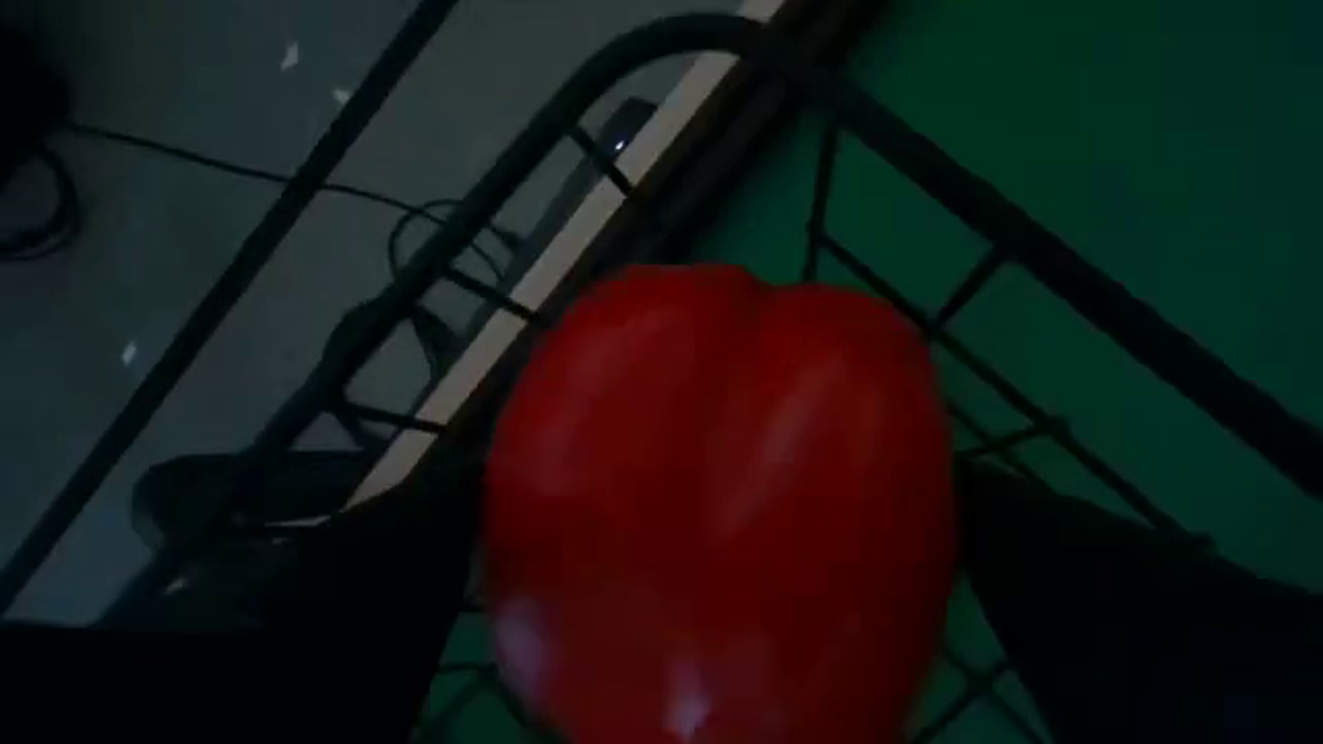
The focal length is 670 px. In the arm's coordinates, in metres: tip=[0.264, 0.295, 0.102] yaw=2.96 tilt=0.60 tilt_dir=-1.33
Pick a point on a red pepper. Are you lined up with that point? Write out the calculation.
Red pepper: at (720, 497)
Where the gripper would land, going straight down: (728, 494)
Gap right in the image ≈ 0.003 m
Gap up in the image ≈ 0.000 m
Image right, in the arm's axes = (cos(yaw), sin(yaw)) = (cos(2.96), sin(2.96)) = (-0.984, 0.181)
Image up, in the arm's axes = (-sin(yaw), cos(yaw)) = (-0.181, -0.984)
Move = gap right × image right + gap up × image up = 0.003 × (-0.984, 0.181) + 0.000 × (-0.181, -0.984) = (-0.003, 0.001) m
New position = tip + move = (0.264, 0.295) + (-0.003, 0.001) = (0.261, 0.296) m
Distance to move = √((-0.003)² + 0.001²) = 0.003 m
Lined up (within 0.02 m)? 0.003 < 0.02, so yes
